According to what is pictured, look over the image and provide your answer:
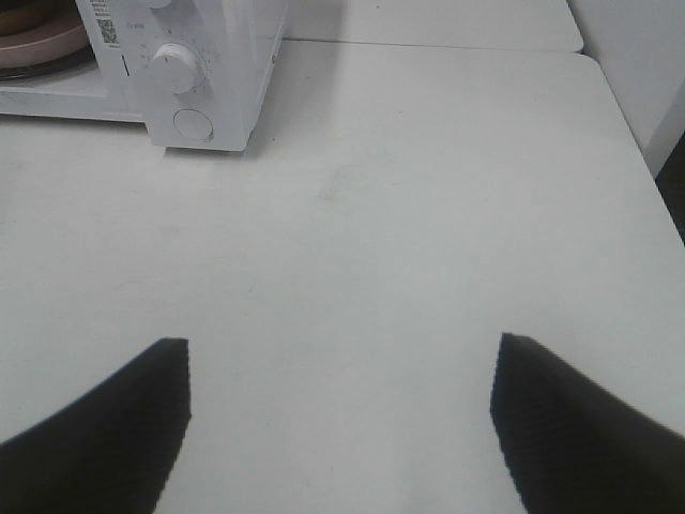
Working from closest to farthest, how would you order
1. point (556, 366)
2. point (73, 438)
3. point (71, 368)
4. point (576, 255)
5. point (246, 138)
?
point (73, 438)
point (556, 366)
point (71, 368)
point (576, 255)
point (246, 138)

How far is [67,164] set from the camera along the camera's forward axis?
20.97 inches

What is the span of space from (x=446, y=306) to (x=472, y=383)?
0.217 feet

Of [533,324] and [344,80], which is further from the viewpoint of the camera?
[344,80]

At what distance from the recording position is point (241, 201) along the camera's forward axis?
501 millimetres

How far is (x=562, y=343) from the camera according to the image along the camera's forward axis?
0.406m

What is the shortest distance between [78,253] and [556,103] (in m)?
0.522

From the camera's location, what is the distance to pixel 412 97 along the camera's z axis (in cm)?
61.8

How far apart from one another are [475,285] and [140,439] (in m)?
0.377

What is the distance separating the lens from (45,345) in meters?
0.398

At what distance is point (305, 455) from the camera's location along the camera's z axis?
1.140 feet

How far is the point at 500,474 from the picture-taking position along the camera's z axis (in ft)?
1.119

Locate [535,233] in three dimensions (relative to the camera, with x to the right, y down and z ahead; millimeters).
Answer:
(173, -2, 481)

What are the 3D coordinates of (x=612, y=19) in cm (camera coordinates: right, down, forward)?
(32.3, -25.9, 64.5)

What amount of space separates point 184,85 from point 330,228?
0.173 m

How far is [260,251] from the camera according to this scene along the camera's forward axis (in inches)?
18.15

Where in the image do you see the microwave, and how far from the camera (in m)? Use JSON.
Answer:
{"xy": [214, 64], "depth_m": 0.453}

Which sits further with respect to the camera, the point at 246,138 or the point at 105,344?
the point at 246,138
